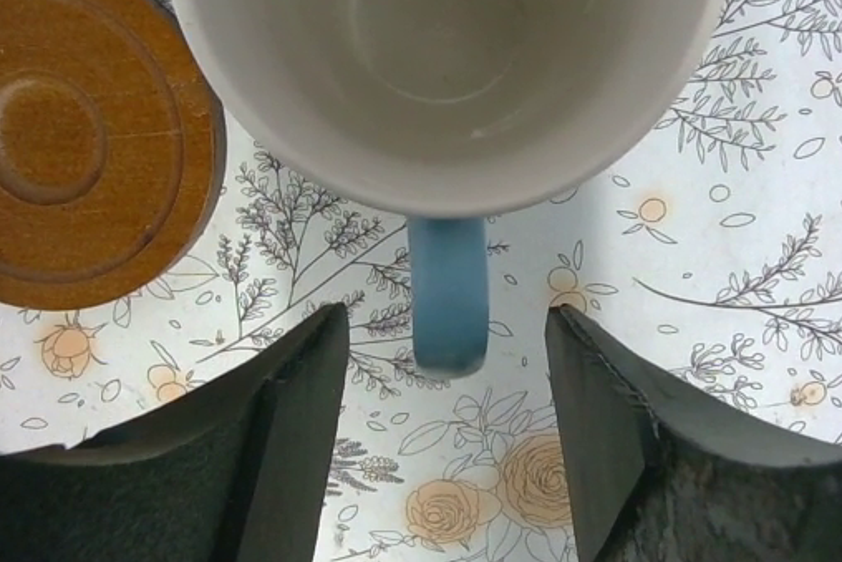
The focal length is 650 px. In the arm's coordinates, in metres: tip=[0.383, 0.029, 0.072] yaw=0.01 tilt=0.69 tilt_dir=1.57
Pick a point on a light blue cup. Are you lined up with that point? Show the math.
Light blue cup: at (450, 22)
Where the gripper would land if lowered vertically: (447, 318)
Offset right in the image: about 0.001 m
Offset up in the image: about 0.073 m
Image right, in the arm's axes = (cos(yaw), sin(yaw)) = (cos(0.01), sin(0.01)) = (1.000, 0.010)
Image up, in the arm's axes = (-sin(yaw), cos(yaw)) = (-0.010, 1.000)
Move = offset right * image right + offset up * image up = 0.001 * (1.000, 0.010) + 0.073 * (-0.010, 1.000) = (0.000, 0.073) m
New position = tip + move = (0.383, 0.029) + (0.000, 0.073) = (0.383, 0.102) m
Length of the move = sqrt(0.000^2 + 0.073^2) = 0.073 m
Lined up (within 0.02 m)? 0.073 >= 0.02, so no
